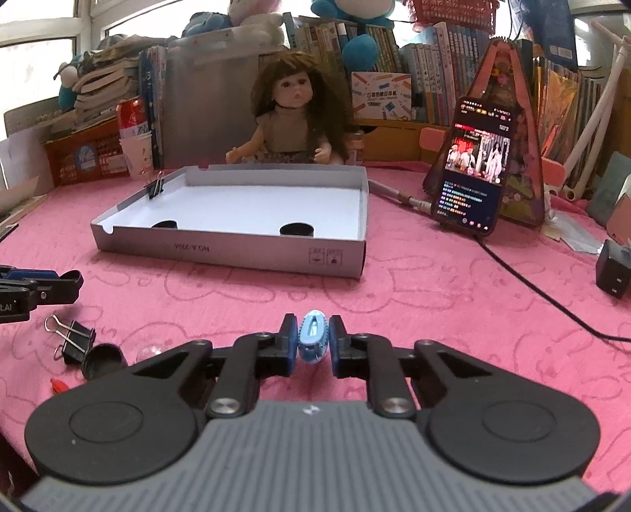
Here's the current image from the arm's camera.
Compute the depth of point 77,114 in camera coordinates. Tell me briefly.
Roughly 0.512 m.
Compute the depth of point 264,156 in camera coordinates. Tell me briefly.
Roughly 0.517 m.
Compute the depth of point 119,82 in camera coordinates. Tell me briefly.
Roughly 0.484 m.
Compute the depth of point 314,92 in camera coordinates. Tell me briefly.
Roughly 0.450 m.
Compute the depth of point 217,340 in camera coordinates. Tell me briefly.
Roughly 0.185 m.
Compute the depth of point 188,320 in camera coordinates. Tell me briefly.
Roughly 0.200 m.
